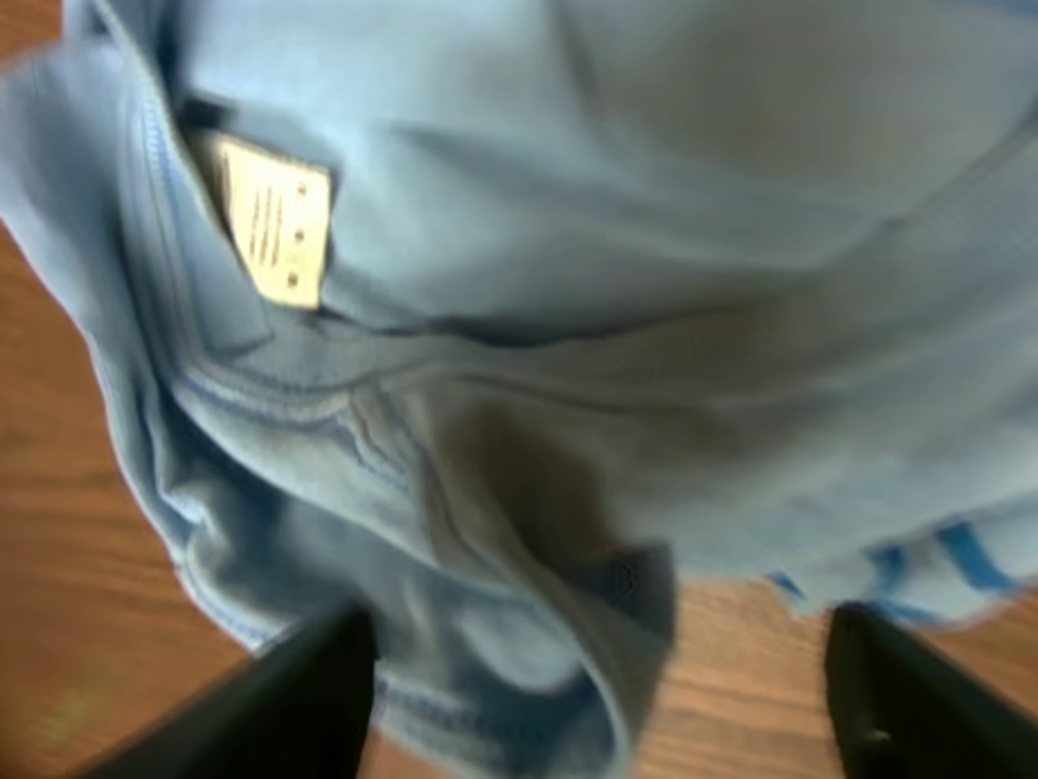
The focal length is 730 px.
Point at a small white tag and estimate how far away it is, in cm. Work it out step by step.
Location: (273, 190)
Edges: (255, 146), (319, 303)
Span in pixels = √((319 - 255)² + (303 - 146)²) = 170 px
Physical span ≈ 3.0 cm
Depth = focal length · physical span / span in pixels = 730 · 3.0 / 170 = 12.9 cm
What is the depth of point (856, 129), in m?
0.126
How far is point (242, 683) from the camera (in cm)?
6.8
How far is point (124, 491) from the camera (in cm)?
24.8
